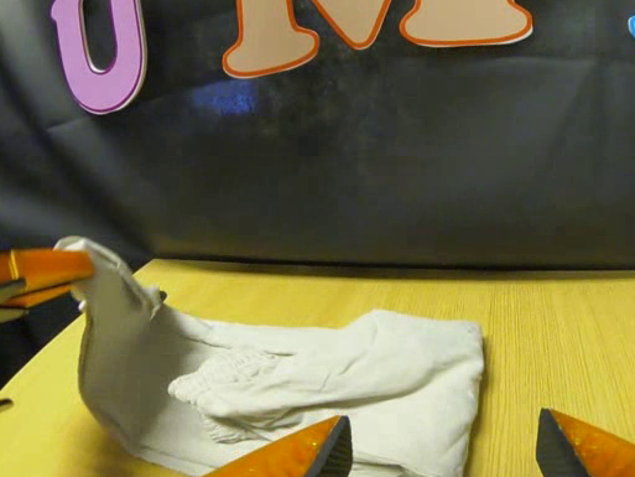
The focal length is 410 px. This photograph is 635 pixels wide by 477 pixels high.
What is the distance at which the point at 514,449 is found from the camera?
26.1cm

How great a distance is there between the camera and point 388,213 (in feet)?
1.734

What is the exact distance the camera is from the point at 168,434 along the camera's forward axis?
36.2 cm

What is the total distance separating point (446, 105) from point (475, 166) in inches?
3.63

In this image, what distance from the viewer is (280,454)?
0.118m

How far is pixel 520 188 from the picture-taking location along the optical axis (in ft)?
1.428

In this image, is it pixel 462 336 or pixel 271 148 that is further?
pixel 271 148

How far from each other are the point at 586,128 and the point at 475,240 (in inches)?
8.86

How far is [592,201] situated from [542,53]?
0.715 feet

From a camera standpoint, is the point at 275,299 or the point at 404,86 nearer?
the point at 404,86

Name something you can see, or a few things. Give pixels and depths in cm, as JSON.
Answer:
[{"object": "black cloth wall", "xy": [449, 159], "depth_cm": 45.2}, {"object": "trousers", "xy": [339, 393], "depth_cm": 31.9}]

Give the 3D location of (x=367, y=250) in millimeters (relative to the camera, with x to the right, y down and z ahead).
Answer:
(72, 21, 579)

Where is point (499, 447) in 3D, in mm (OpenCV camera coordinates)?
(142, 205, 268)

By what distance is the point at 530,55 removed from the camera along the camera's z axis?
0.351m

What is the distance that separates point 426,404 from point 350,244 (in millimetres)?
322

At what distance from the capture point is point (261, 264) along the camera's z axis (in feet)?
2.383

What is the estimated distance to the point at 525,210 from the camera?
0.447 m

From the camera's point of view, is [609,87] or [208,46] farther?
[208,46]
